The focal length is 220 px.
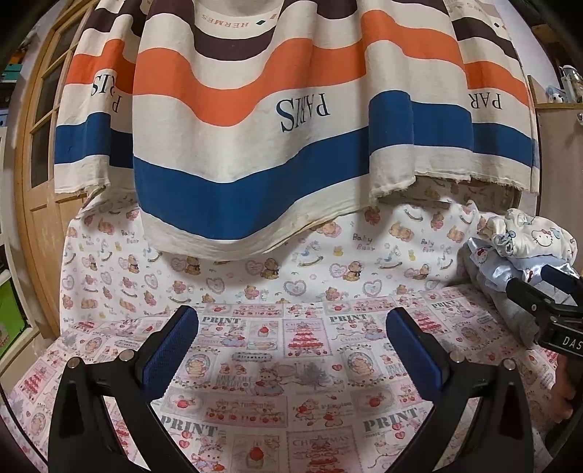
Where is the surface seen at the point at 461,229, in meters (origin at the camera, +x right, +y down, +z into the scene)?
(0.314, -0.025, 0.324)

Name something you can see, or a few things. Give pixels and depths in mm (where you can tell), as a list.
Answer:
- striped curtain (254, 127): 205 mm
- printed tablecloth (276, 364): 208 mm
- wooden door (39, 145)

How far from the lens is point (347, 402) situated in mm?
157

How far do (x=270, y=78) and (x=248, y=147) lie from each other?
0.265 ft

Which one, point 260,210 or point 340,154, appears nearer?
point 260,210

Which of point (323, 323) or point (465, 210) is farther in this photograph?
point (465, 210)

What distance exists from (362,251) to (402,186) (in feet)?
0.46

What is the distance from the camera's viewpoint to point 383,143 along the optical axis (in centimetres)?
20.3

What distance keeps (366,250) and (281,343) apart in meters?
0.18

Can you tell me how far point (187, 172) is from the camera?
208 mm

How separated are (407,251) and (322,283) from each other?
15.0 centimetres

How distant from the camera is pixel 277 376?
0.19 m

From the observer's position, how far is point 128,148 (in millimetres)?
290

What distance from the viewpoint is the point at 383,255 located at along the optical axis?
1.069 ft

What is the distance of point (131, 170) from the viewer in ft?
1.01

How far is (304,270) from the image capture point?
34.0 centimetres

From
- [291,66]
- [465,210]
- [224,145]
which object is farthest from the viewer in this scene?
[465,210]

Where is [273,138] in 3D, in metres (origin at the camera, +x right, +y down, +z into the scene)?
(-0.017, -0.102, 0.200)
